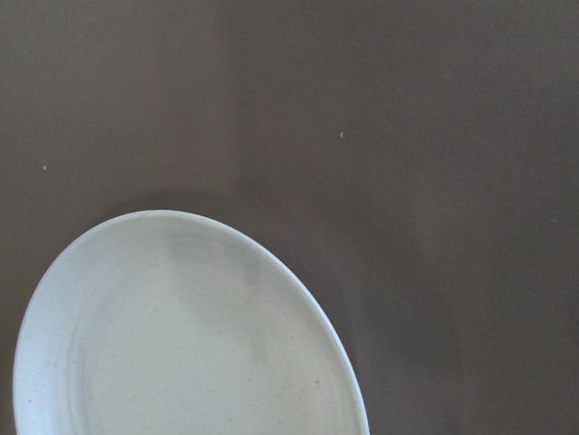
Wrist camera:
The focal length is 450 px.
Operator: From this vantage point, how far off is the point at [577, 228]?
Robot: 17.2 centimeters
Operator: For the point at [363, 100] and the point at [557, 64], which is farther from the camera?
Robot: the point at [363, 100]
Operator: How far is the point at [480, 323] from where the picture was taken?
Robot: 18.5 centimeters
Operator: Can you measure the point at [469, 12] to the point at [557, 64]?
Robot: 4.0 centimeters
